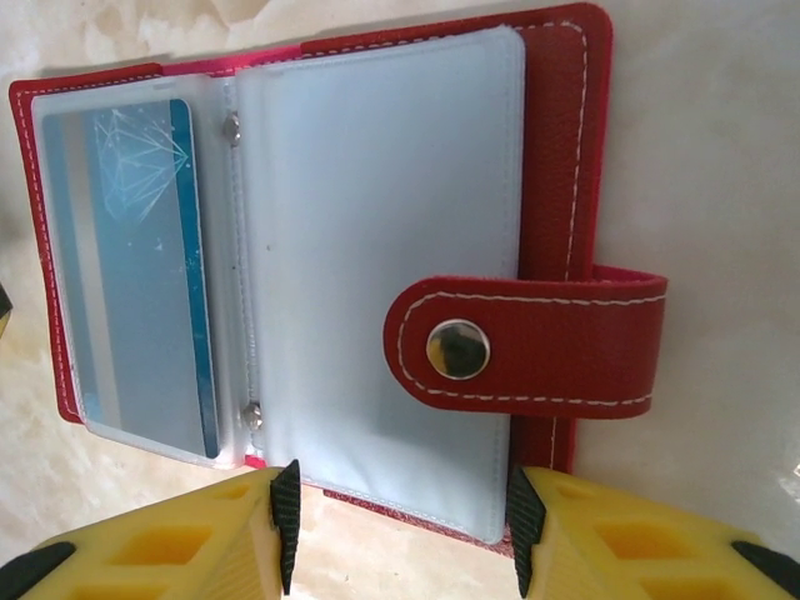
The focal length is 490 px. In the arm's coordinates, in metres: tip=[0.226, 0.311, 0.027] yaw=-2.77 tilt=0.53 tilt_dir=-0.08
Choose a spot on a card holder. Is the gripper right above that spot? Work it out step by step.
Card holder: at (556, 150)
Going straight down, the gripper lands at: (426, 464)
Gap right in the picture: about 0.022 m
Gap up in the picture: about 0.062 m
Picture right, in the arm's axes = (cos(yaw), sin(yaw)) = (cos(-2.77), sin(-2.77)) = (-0.932, -0.363)
Picture up, in the arm's axes = (-sin(yaw), cos(yaw)) = (0.363, -0.932)
Move = gap right * picture right + gap up * picture up = 0.022 * (-0.932, -0.363) + 0.062 * (0.363, -0.932) = (0.002, -0.066) m
New position = tip + move = (0.226, 0.311) + (0.002, -0.066) = (0.228, 0.245) m
Length of the move = sqrt(0.002^2 + (-0.066)^2) = 0.066 m
Lined up (within 0.02 m)? 0.066 >= 0.02, so no
